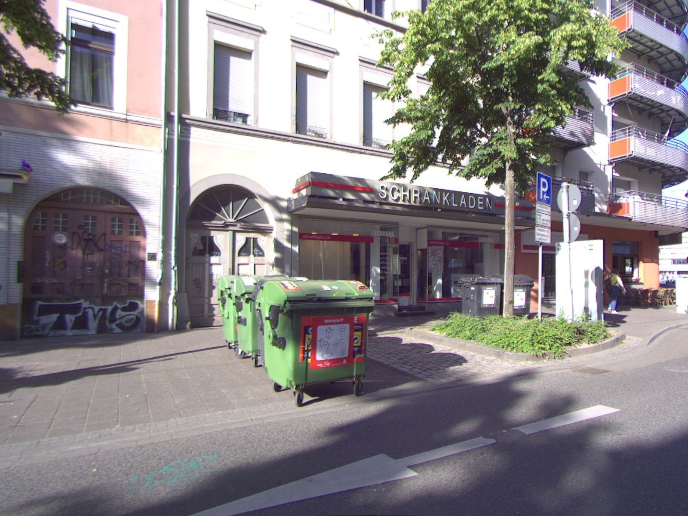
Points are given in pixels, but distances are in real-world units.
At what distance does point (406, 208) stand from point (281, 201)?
3.70 meters

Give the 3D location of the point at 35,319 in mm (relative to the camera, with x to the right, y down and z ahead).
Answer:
(-7049, 1362, 10207)

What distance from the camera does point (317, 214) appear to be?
13.1 metres

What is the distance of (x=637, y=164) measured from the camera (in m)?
20.8

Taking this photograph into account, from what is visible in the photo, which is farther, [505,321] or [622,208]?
[622,208]

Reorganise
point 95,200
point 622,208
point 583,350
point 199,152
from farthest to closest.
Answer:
point 622,208
point 199,152
point 95,200
point 583,350

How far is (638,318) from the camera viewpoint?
13.3m

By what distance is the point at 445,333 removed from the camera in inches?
377

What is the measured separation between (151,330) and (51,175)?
13.3 ft

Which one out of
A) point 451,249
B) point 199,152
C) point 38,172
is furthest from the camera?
point 451,249

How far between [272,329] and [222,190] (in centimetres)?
1026

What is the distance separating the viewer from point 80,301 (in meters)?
10.6

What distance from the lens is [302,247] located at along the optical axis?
610 inches

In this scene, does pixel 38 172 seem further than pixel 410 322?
No

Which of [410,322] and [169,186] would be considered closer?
[169,186]

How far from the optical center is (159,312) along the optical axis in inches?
437

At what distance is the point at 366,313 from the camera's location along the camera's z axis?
5504 mm

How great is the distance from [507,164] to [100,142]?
9.82m

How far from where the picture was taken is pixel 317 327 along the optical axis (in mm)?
5107

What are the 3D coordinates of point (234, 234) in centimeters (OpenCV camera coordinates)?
(-309, -64, 1228)

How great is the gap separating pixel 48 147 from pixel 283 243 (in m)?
5.87

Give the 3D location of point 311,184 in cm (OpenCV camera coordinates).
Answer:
(-86, -192, 1158)

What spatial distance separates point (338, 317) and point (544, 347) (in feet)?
15.6
